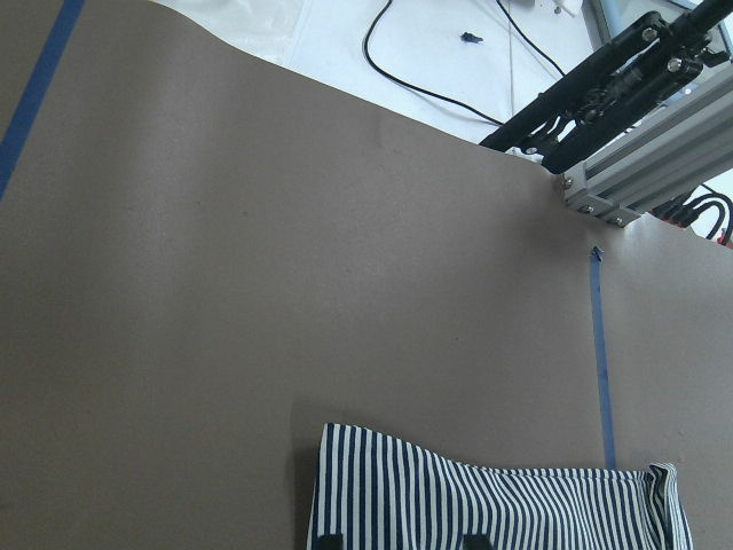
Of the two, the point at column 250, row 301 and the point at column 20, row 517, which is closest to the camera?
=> The point at column 20, row 517.
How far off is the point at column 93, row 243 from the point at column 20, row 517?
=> 12.8 centimeters.
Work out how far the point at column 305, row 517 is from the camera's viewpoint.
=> 27.1 centimeters.
